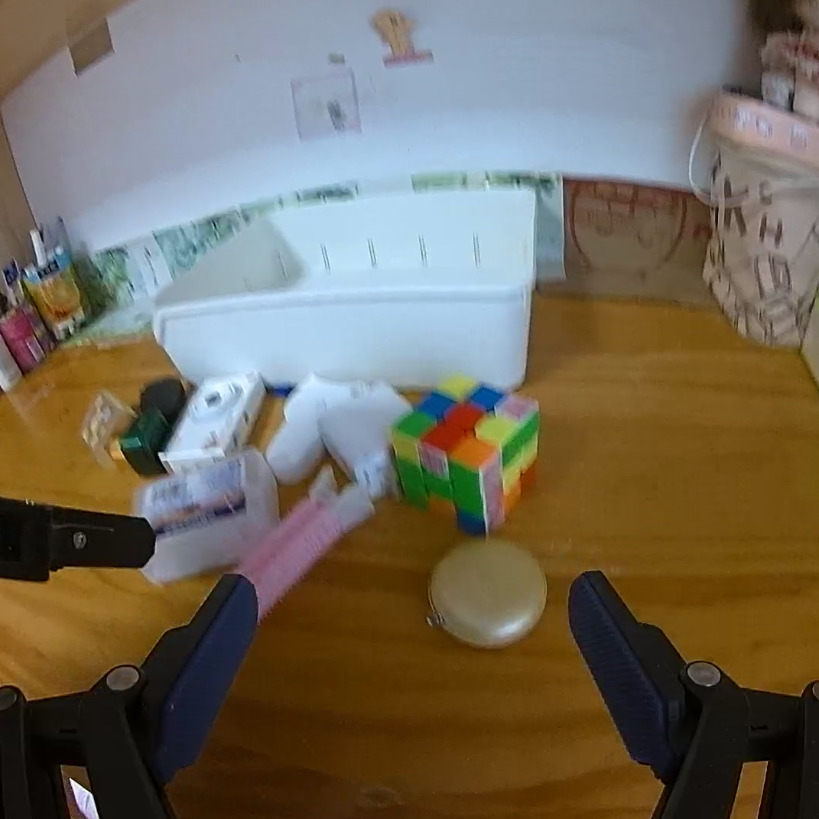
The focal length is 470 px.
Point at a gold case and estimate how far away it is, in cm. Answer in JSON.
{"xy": [488, 602], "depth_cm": 19.7}
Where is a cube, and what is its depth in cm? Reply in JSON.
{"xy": [466, 450], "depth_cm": 21.4}
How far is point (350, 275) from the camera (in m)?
0.510
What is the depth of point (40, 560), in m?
0.093
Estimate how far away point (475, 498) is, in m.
0.221
